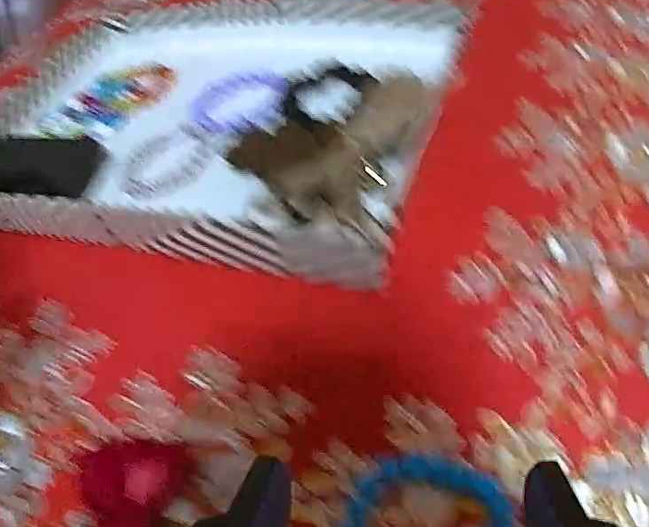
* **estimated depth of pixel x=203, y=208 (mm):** 300
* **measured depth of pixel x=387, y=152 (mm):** 263
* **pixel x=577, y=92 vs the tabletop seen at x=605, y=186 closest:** tabletop seen at x=605, y=186
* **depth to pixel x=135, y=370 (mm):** 241
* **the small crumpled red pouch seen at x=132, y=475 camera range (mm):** 189
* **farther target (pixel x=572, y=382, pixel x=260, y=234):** pixel x=260, y=234
